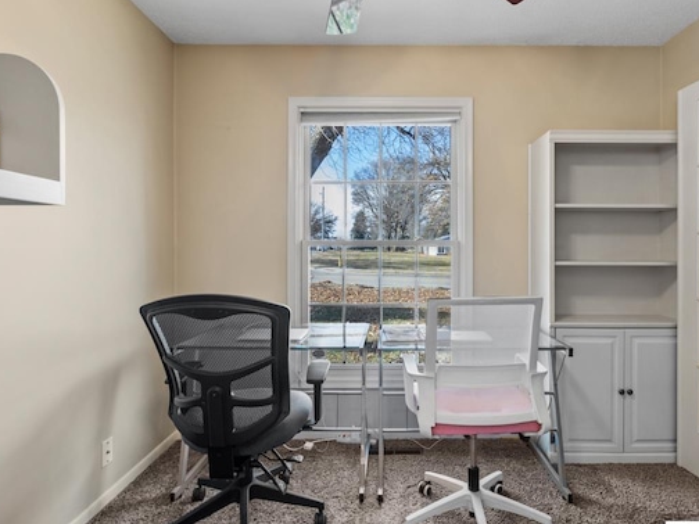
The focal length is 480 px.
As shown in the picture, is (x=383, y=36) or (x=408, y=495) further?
(x=383, y=36)

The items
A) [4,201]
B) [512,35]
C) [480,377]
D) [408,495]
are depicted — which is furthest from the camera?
[512,35]

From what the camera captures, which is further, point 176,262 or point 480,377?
point 176,262

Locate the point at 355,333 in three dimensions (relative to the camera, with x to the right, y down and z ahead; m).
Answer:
(0.04, 0.39, 2.62)

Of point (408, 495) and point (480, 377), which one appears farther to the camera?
point (408, 495)

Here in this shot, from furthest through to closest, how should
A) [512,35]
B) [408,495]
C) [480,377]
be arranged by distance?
[512,35] > [408,495] > [480,377]

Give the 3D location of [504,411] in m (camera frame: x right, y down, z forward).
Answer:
(0.63, 0.60, 1.89)

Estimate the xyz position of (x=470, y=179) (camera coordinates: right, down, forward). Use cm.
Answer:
(77, -52, 299)

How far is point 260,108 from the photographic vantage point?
10.1 ft

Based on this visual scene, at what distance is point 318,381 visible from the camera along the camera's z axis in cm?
206

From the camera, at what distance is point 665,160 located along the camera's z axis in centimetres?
278

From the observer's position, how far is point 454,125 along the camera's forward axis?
3.05 meters

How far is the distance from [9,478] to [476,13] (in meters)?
2.96

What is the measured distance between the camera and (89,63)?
225cm

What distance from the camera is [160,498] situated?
2350 mm

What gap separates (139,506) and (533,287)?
2.43m

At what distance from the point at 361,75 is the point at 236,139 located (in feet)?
2.91

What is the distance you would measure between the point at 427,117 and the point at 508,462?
213cm

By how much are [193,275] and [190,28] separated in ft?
4.82

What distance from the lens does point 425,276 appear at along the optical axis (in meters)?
3.10

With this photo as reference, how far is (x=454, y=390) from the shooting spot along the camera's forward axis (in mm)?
2017

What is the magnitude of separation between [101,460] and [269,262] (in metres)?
1.38

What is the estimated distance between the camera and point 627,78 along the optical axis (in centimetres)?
292
